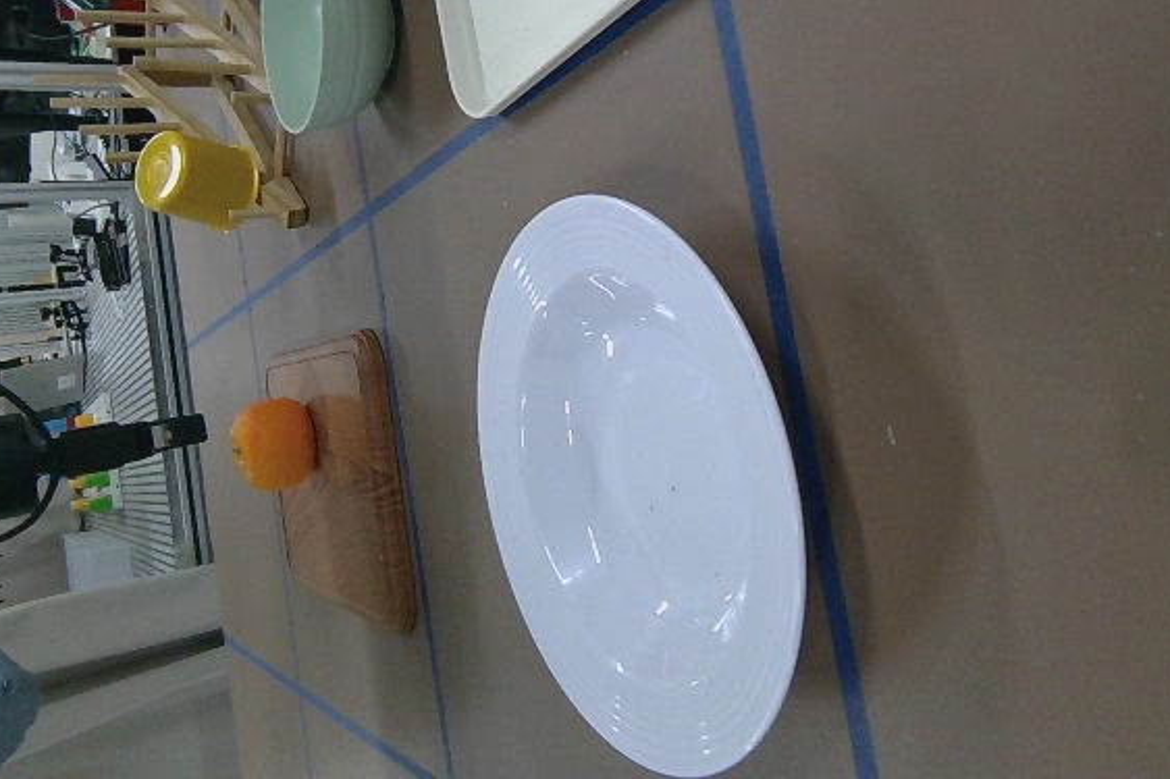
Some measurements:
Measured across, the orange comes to 65 millimeters.
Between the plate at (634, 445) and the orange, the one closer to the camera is the plate.
